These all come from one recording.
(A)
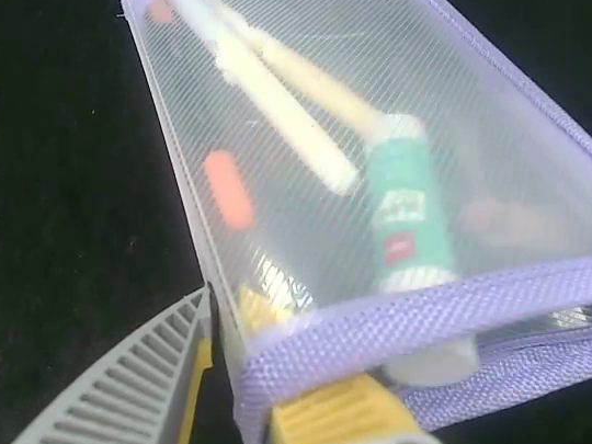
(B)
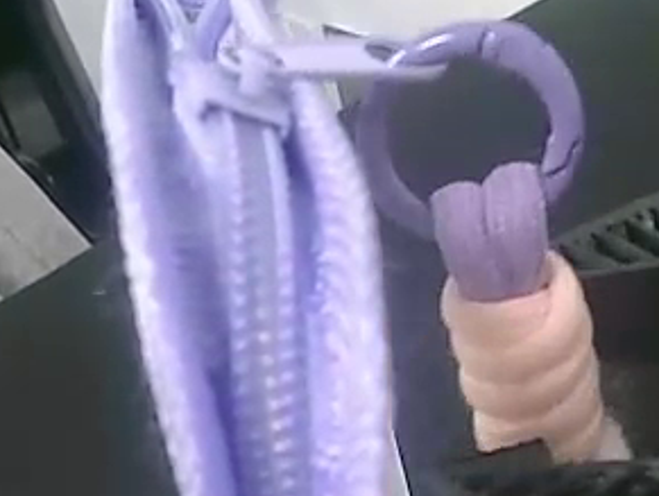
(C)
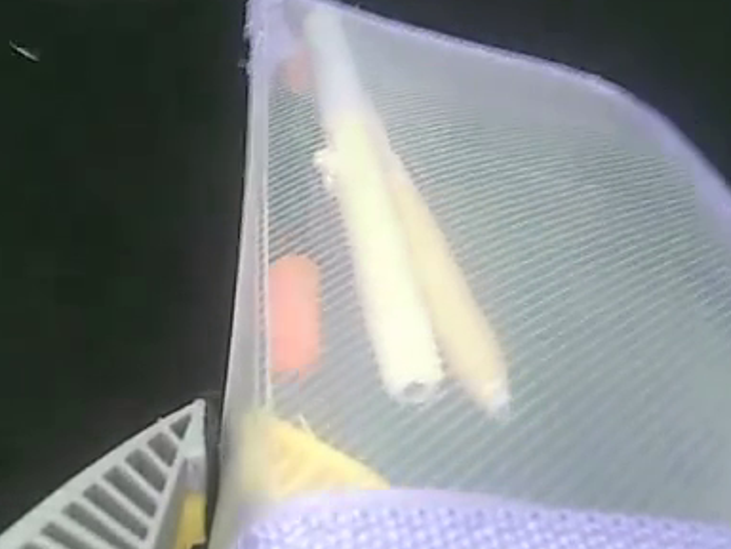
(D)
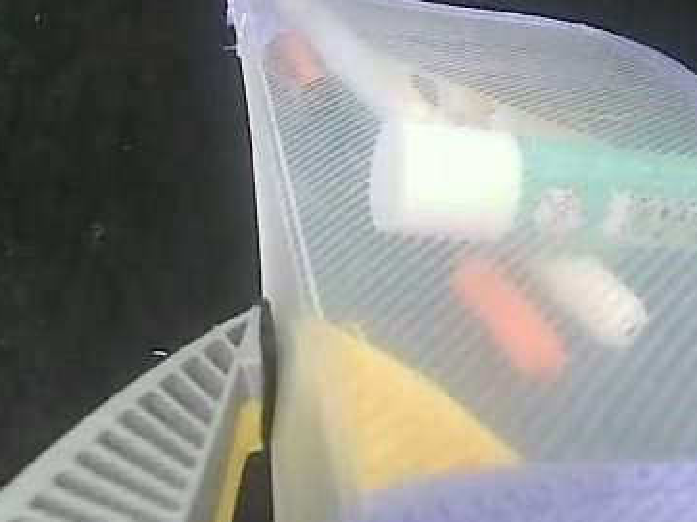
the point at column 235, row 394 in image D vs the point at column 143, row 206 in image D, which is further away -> The point at column 143, row 206 in image D, by depth.
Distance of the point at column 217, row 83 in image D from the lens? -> It's about 10 inches away.
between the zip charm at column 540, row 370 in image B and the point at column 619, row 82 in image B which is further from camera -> The point at column 619, row 82 in image B lies farther out.
